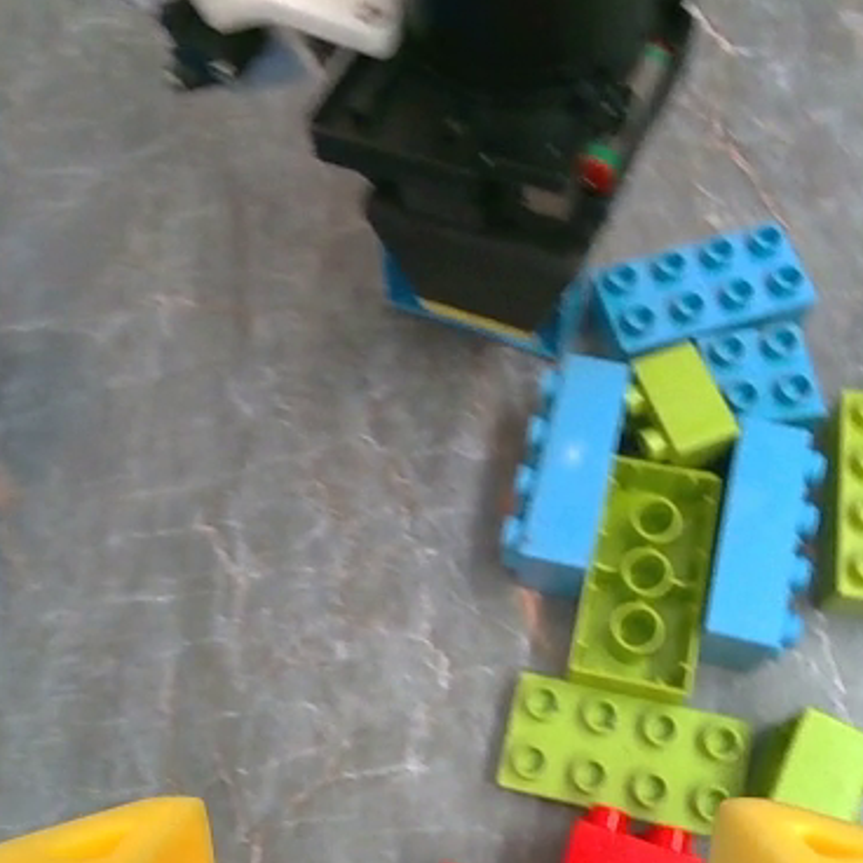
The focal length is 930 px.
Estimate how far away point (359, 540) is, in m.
0.285
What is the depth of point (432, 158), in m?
0.194
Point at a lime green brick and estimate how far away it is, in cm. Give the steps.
Position in the image: (653, 760)
Endpoints: (509, 729), (745, 782)
Size in pixels = sqrt((745 - 509)^2 + (782 - 729)^2) = 242 px
Real size ≈ 6.3 cm
Depth = focal length * real size / size in pixels = 930 * 6.3 / 242 = 24.2 cm
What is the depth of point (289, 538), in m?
0.287
